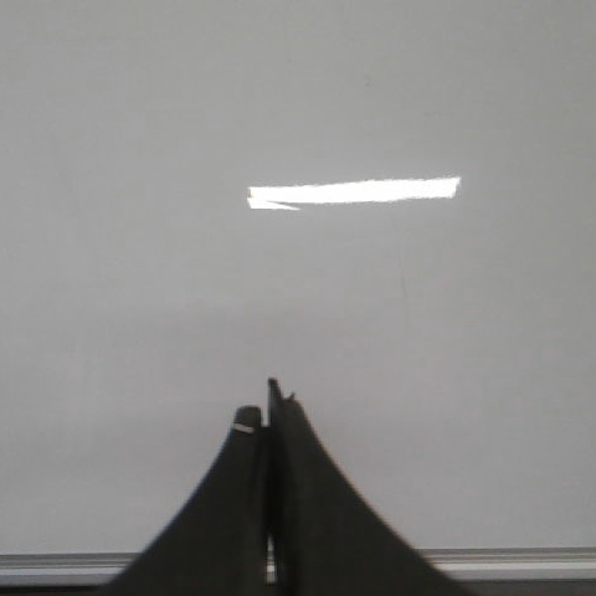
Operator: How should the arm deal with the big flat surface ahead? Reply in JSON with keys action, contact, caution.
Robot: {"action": "don't try to grasp the flat face; wipe or push lightly if contact is needed", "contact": "use a soft pad or cloth held flat against it", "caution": "keep bare fingertips from scraping the glossy finish"}
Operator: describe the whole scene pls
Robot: A smooth, pale grey-white panel fills most of the view, with a bright white reflection across its upper part and a few faint marks. Dark gripper fingers come up from the bottom centre, their tips close together. Metallic-looking trim runs along the panel's lower edge.
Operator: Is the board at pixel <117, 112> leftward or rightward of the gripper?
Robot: Left.
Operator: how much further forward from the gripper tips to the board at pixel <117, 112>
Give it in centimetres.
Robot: 26.0 cm.
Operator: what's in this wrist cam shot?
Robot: A dark gripper pointing at a plain pale grey-white board-like surface that has a bright strip of glare on it.
